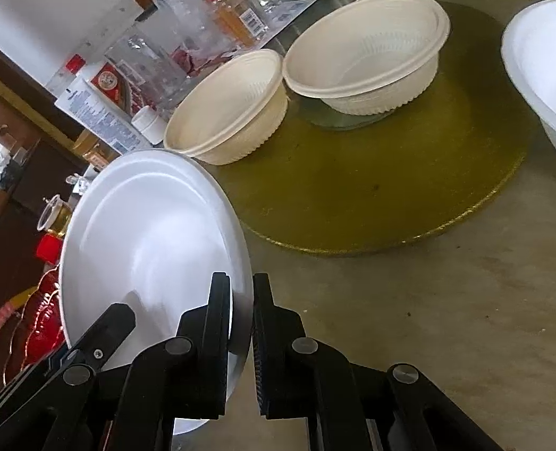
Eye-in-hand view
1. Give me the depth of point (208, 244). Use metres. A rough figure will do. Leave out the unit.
0.15
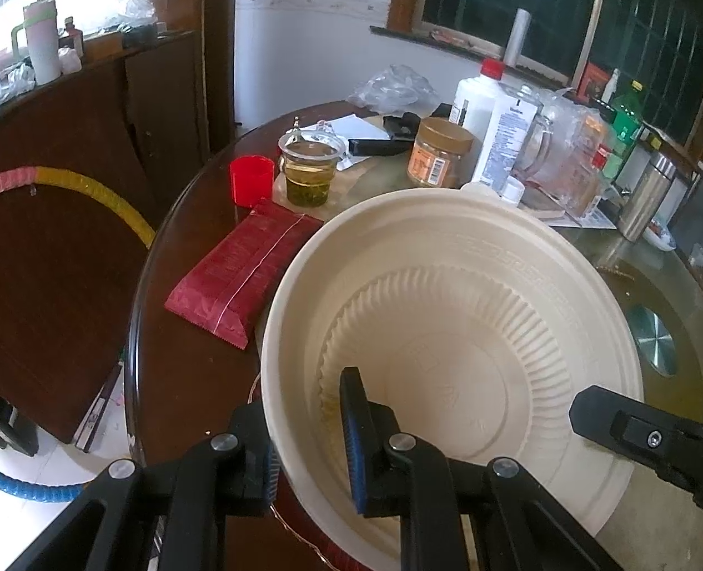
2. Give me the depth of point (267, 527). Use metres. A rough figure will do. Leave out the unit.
0.18
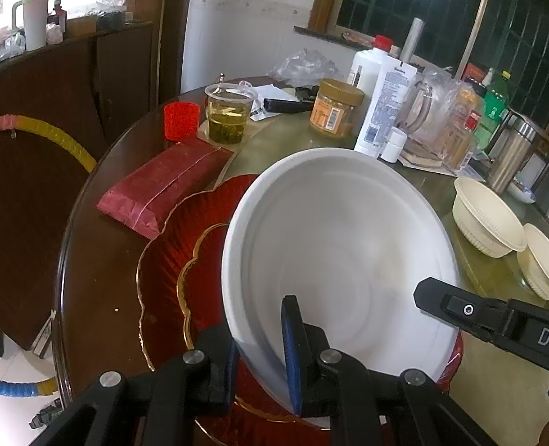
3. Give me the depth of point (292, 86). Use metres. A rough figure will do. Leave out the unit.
0.65
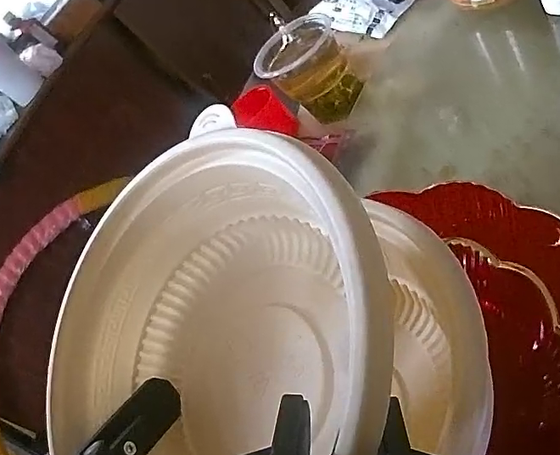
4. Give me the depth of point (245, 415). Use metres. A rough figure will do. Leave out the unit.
0.17
